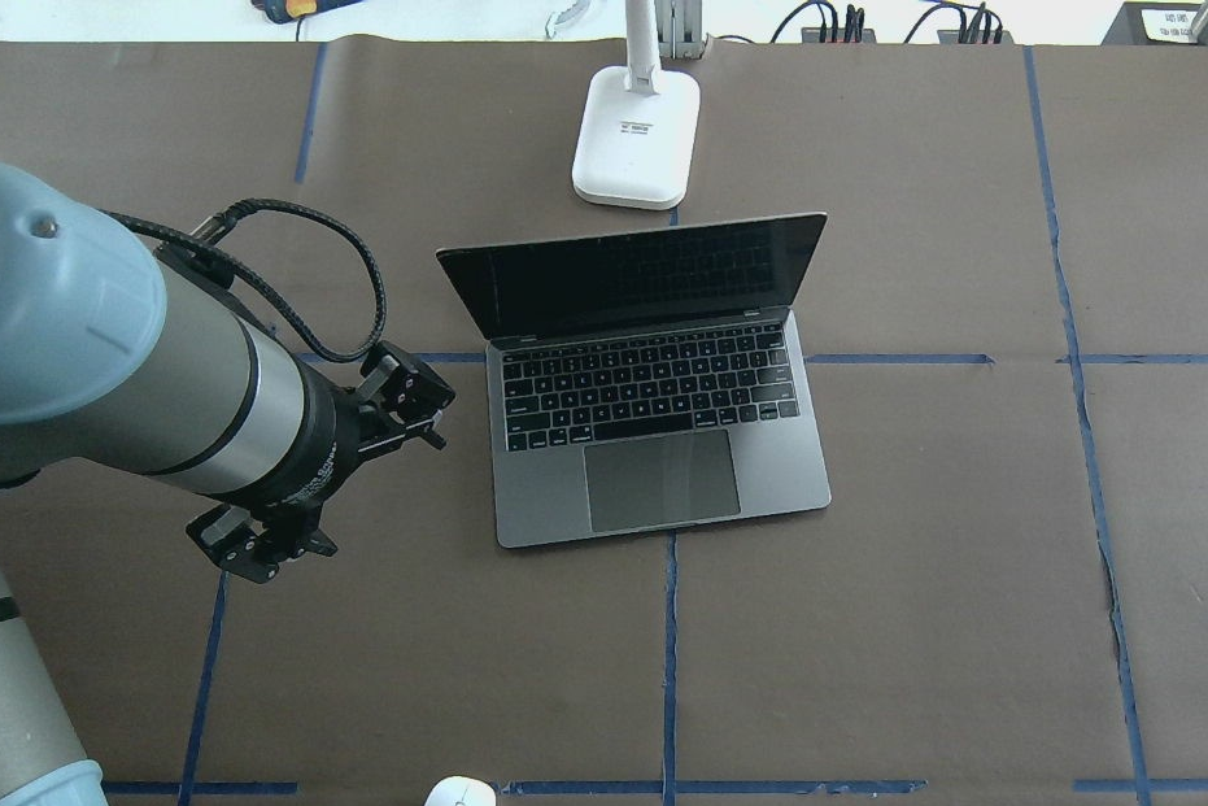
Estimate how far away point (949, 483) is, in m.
0.854
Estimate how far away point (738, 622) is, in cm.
80.1
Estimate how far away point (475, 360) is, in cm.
89.4
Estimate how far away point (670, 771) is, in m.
0.763
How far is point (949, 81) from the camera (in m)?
1.025
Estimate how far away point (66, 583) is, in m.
0.815
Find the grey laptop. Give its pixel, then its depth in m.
(568, 327), 0.895 m
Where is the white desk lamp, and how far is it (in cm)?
(635, 143), 96.6 cm
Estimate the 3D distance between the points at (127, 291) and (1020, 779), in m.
0.729
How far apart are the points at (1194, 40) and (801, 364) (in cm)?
64.4
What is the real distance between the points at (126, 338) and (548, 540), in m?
0.558
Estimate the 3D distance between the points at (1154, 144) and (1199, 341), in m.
0.244
